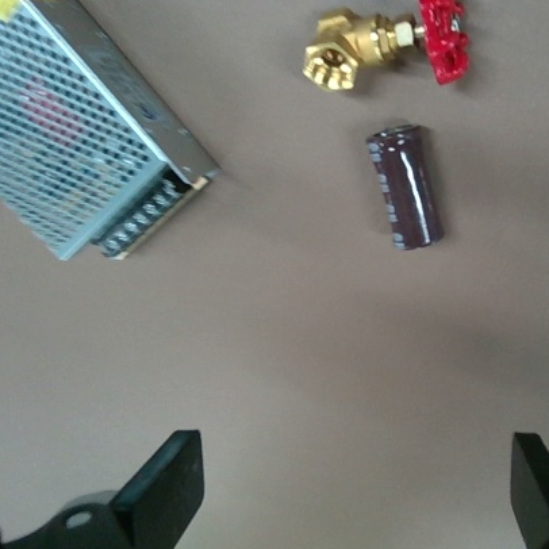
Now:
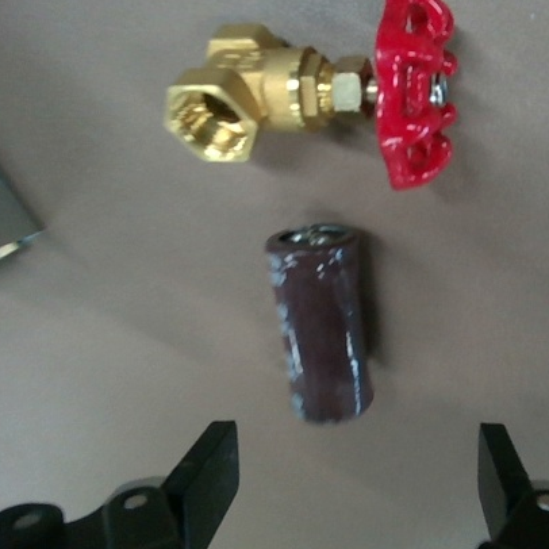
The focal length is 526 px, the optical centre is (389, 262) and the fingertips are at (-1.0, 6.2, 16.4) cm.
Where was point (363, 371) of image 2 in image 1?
[435, 213]
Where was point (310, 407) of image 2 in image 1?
[405, 239]
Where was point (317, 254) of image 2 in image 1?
[398, 137]
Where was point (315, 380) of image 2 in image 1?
[406, 221]
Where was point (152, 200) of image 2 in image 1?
[289, 134]
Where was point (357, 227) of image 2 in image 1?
[419, 124]
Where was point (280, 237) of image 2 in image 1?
[374, 135]
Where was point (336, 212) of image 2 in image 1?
[404, 119]
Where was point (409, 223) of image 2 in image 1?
[449, 117]
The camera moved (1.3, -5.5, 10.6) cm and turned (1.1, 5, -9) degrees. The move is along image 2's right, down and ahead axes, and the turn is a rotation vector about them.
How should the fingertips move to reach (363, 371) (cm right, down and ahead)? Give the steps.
Match in image 1: (435, 213)
Lens distortion: small
Without the rotation = (435, 213) rotated by (-1.1, -5, 9) degrees = (395, 227)
Parallax in y = 227 - 371 = -144 px
Pixels from centre = 227 - 262 = -35 px
Depth = (focal length * move down - pixels from centre * move ahead) / parallax = (526 * (-5.5) - (-35) * 10.6) / (-144) = (-2893 - (-371)) / (-144) = -2522 / (-144) = 17.5 cm
Right of the camera = (x - centre x) * depth / focal length = (363 - 389) * 17.5 / 526 = -0.9 cm
Down from the camera = (y - centre y) * depth / focal length = (371 - 262) * 17.5 / 526 = 3.6 cm
Offset = (right, down, depth) - fingertips = (-0.9, 3.6, 17.5) - (-1.0, 6.2, 16.4) = (0.1, -2.6, 1.1) cm
Between the fingers? no
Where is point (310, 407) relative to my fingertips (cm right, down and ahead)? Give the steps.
Match in image 1: (405, 239)
Lens distortion: small
Without the rotation = (405, 239) rotated by (-1.1, -5, 9) degrees = (362, 248)
Parallax in y = 248 - 407 = -159 px
Pixels from centre = 248 - 262 = -14 px
Depth = (focal length * move down - pixels from centre * move ahead) / parallax = (526 * (-5.5) - (-14) * 10.6) / (-159) = (-2893 - (-148.4)) / (-159) = -2744.6 / (-159) = 17.3 cm
Right of the camera = (x - centre x) * depth / focal length = (310 - 389) * 17.3 / 526 = -2.6 cm
Down from the camera = (y - centre y) * depth / focal length = (407 - 262) * 17.3 / 526 = 4.8 cm
Offset = (right, down, depth) - fingertips = (-2.6, 4.8, 17.3) - (-1.0, 6.2, 16.4) = (-1.6, -1.4, 0.9) cm
Between the fingers? maybe
